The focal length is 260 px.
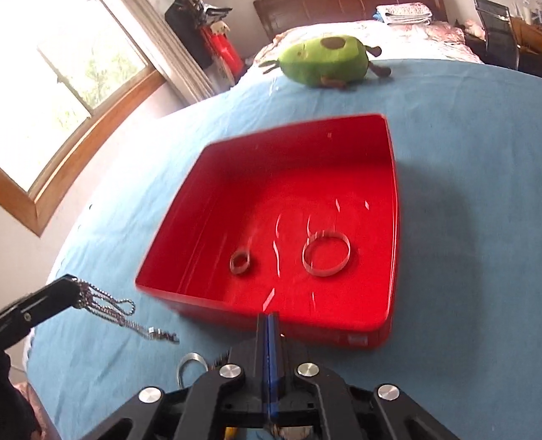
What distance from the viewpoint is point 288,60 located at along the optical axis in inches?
18.08

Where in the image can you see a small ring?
(240, 260)

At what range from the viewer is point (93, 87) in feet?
4.39

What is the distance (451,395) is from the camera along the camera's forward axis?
129mm

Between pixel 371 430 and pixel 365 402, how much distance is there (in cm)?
1.0

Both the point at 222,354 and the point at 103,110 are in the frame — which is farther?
the point at 103,110

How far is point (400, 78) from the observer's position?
1.344 ft

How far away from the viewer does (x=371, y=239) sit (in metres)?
0.24

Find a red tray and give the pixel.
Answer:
[388, 169]

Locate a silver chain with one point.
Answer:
[115,310]

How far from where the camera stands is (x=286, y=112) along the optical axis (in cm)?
46.7

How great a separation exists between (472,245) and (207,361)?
11.60 inches

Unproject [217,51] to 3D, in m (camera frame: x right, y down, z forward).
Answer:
(-0.466, -1.571, 1.965)

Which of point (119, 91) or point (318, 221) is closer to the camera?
point (318, 221)

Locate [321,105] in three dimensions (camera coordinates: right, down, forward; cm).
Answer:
(9.3, -21.2, 43.5)

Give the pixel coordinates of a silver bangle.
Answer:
[326,253]

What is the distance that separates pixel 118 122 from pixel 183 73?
672 millimetres

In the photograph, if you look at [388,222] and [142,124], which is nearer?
[388,222]

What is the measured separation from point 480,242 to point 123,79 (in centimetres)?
222.1

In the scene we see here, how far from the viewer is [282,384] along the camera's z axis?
7.0cm

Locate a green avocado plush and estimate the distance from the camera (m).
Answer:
(325,63), 0.426 m

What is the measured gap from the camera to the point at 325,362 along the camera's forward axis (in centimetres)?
19.2
